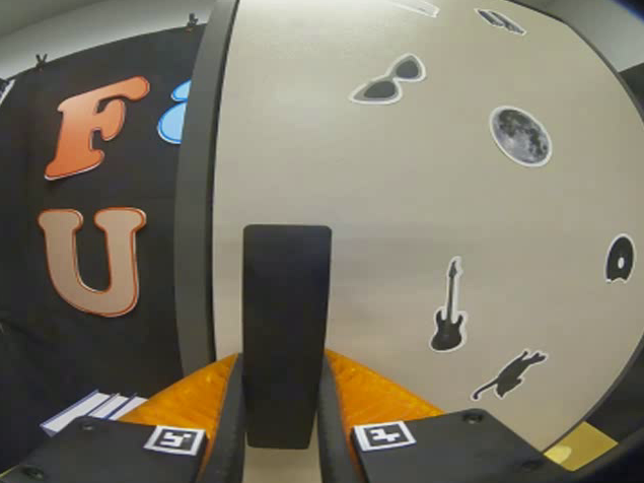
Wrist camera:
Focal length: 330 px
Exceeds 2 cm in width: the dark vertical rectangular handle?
yes

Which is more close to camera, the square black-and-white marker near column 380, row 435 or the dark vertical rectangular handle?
the square black-and-white marker

